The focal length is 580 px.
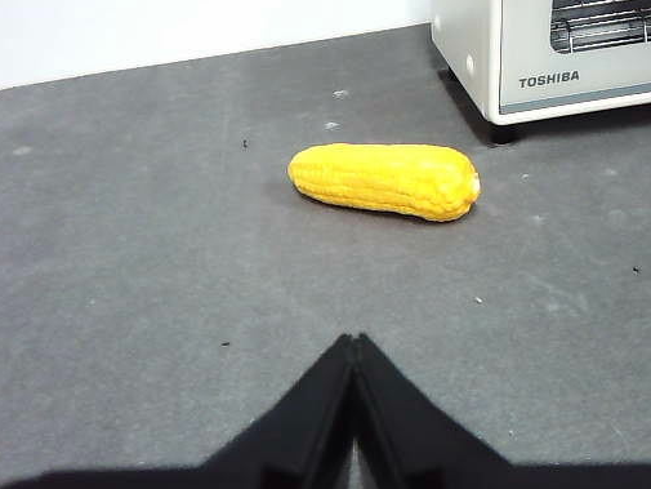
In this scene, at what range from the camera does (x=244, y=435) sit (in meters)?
0.088

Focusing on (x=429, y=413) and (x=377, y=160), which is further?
(x=377, y=160)

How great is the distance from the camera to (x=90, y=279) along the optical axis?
36.5 cm

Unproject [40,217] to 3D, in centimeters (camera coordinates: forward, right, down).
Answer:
(44.1, -20.8, -2.0)

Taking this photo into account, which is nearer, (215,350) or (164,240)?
(215,350)

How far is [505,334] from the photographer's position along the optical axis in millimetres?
277

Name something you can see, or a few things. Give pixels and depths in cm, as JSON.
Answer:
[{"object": "yellow ridged corn cob", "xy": [384, 178], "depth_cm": 35.4}, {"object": "oven", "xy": [601, 16], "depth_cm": 36.4}]

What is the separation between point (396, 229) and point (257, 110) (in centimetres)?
25.6

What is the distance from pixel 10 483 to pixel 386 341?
0.562 ft

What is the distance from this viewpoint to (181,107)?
1.951 ft

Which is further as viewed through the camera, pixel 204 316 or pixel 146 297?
pixel 146 297

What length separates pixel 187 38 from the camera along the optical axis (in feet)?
2.355

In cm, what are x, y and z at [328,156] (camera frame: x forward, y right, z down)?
(38.3, 0.2, -5.8)

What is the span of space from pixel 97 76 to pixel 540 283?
0.613 meters

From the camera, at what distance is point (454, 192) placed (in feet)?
1.110

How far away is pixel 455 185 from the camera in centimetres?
33.7

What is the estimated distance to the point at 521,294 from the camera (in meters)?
0.297

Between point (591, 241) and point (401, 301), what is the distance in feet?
0.374
